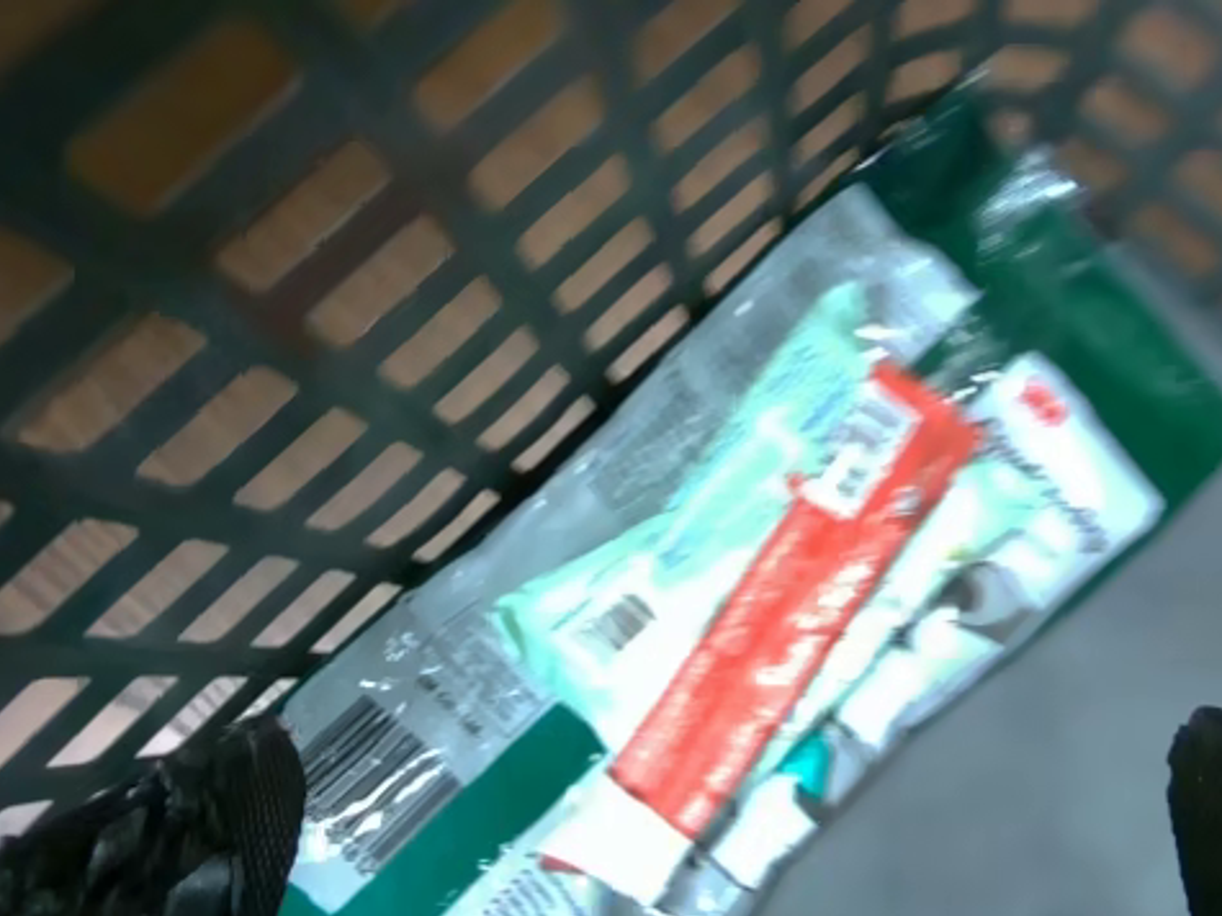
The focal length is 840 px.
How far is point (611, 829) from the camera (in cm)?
19.6
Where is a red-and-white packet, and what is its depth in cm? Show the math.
Position in the image: (680, 768)
Edge pixels: (599, 876), (934, 397)
Size in the image = √((934 - 599)² + (876 - 397)²) = 585 px
Actual size ≈ 14.0 cm
Depth = focal length · actual size / size in the image = 840 · 14.0 / 585 = 20.1 cm
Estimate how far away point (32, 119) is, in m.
0.09
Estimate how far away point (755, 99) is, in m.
0.18
